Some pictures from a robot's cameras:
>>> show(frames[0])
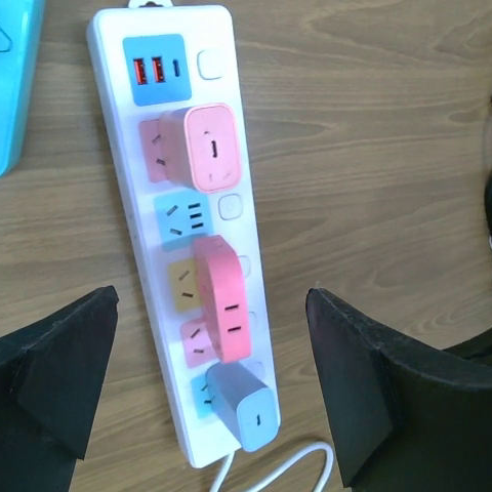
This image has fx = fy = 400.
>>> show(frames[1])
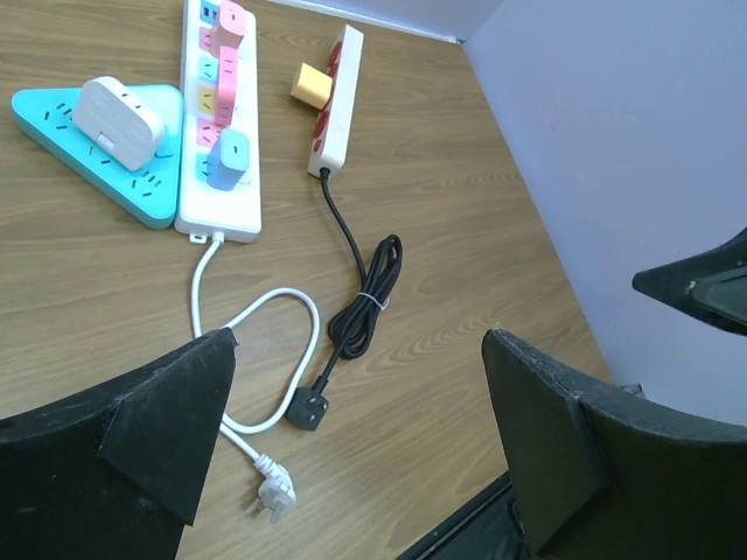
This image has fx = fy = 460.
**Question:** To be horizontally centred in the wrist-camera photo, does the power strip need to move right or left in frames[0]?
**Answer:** right

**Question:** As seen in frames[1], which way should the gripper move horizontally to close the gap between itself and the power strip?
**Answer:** left

